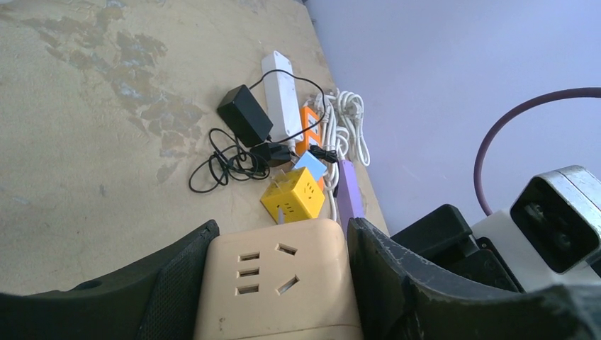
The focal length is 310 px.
Which item is closer to the fingertips of the robot's gripper, the yellow cube socket or the white power strip? Format: JSON

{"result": "yellow cube socket"}

If I jog the gripper right, will it be heading away from the black adapter? Format: JSON

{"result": true}

Would the fingertips overshoot the black adapter if the gripper advanced 60 centimetres? Format: JSON

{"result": true}

